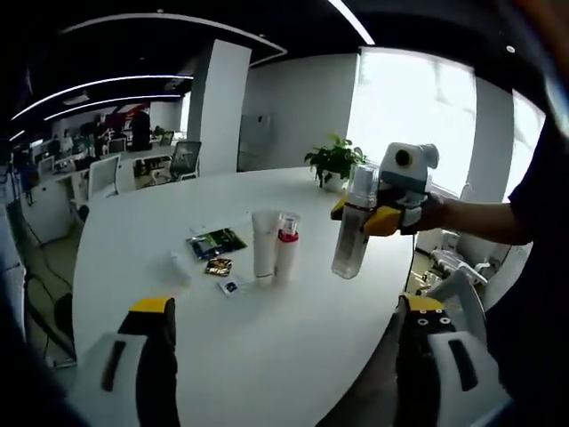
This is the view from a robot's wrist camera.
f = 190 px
Please report the distance between the lens and pixel (x=169, y=125). (Unit: centimetres)
Around 485 centimetres

Figure out the depth difference between pixel (x=191, y=140) and the closer pixel (x=174, y=150)
(Unit: centimetres)
Around 71 centimetres

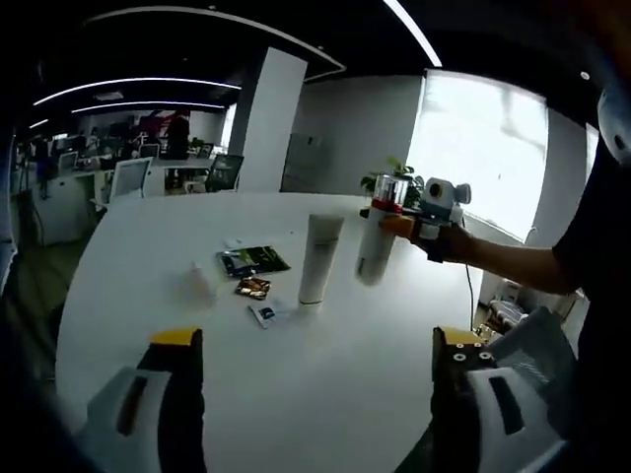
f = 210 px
Please report the distance between the lens and pixel (x=239, y=195). (Unit: centimetres)
Around 102 centimetres

Figure out the depth difference between pixel (x=422, y=287) and the closer pixel (x=342, y=358)
(Unit: centimetres)
Around 25 centimetres

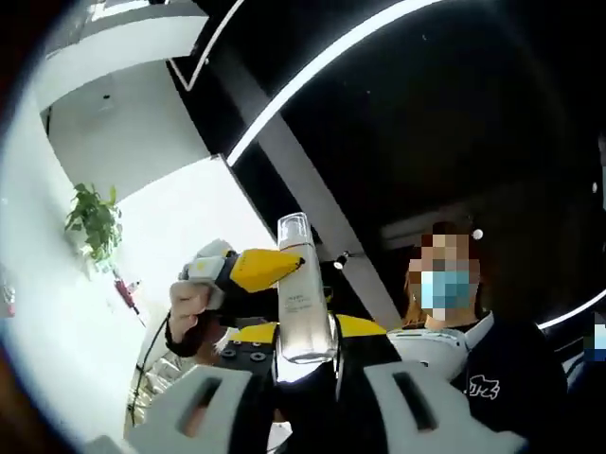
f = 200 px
Please report the distance between the lens and pixel (x=280, y=281). (Unit: centimetres)
Around 12 centimetres

Figure out the depth difference between pixel (x=398, y=218) and the closer pixel (x=448, y=210)
(Unit: centimetres)
Around 33 centimetres

